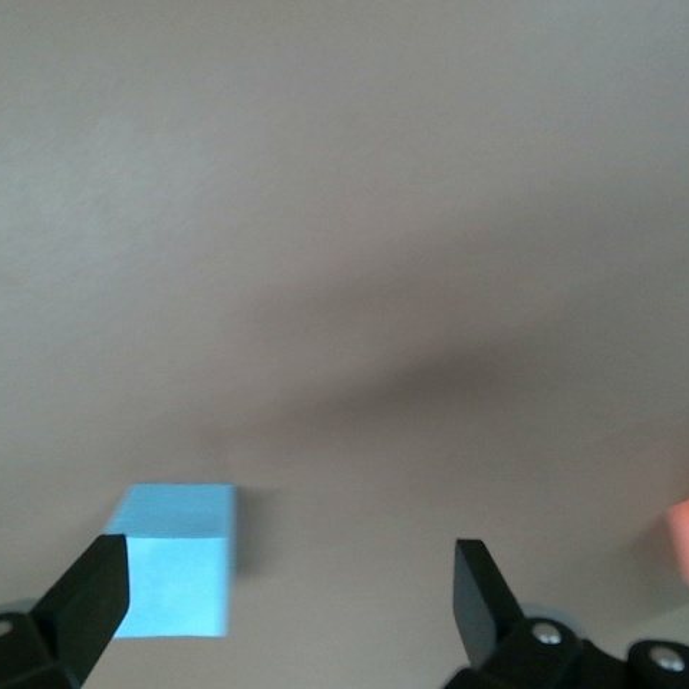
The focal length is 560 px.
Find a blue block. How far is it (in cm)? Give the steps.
Location: (177, 524)
Edges: (170, 484), (170, 635)
Span in the image = 635 − 484 = 151 px
True span ≈ 8.3 cm
Depth = focal length × true span / span in the image = 560 × 8.3 / 151 = 30.8 cm
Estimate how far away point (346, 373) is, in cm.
33.4
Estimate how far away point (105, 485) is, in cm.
33.5
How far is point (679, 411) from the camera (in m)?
0.359
